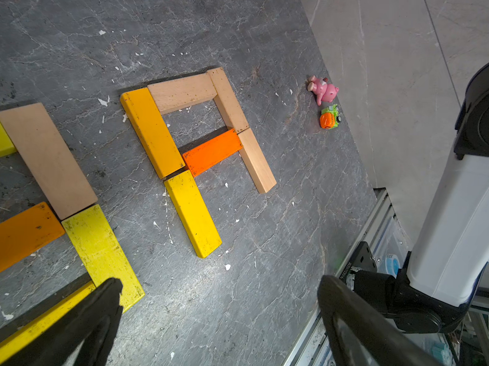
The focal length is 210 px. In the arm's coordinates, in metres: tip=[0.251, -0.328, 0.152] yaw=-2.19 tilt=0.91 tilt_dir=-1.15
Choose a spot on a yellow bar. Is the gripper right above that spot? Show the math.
Yellow bar: at (182, 187)
Spot straight below the gripper: (145, 264)
Offset right in the picture ≈ 0.027 m
Offset up in the picture ≈ 0.074 m
Picture right, in the arm's axes = (cos(yaw), sin(yaw)) = (cos(-2.19), sin(-2.19)) = (-0.580, -0.814)
Picture up, in the arm's axes = (-sin(yaw), cos(yaw)) = (0.814, -0.580)
Move = offset right × picture right + offset up × picture up = 0.027 × (-0.580, -0.814) + 0.074 × (0.814, -0.580) = (0.045, -0.065) m
Goal = tip + move = (0.251, -0.328) + (0.045, -0.065) = (0.296, -0.393) m
Length of the move = √(0.045² + (-0.065)²) = 0.079 m
Lined up (within 0.02 m)? 0.079 ≥ 0.02, so no
